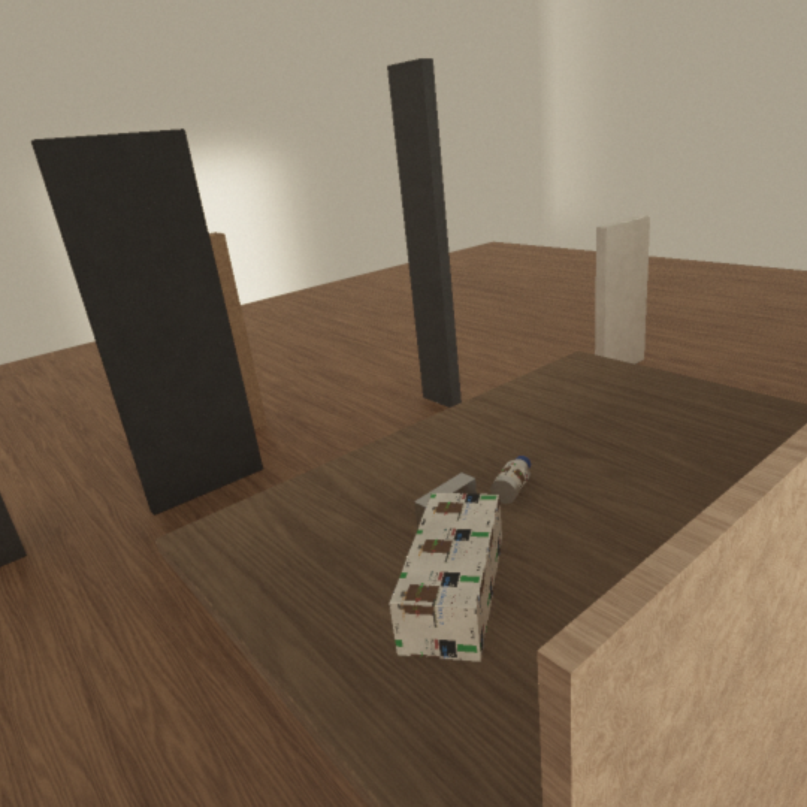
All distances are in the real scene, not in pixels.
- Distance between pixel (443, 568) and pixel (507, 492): 28.6 cm
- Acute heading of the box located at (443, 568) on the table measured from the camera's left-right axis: 76°
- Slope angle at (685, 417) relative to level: 0°
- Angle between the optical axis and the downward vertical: 67°
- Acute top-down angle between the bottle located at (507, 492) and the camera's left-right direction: 61°
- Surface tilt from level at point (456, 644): 90°
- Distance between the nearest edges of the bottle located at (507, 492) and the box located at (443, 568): 9.6 cm
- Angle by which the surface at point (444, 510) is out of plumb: 90°
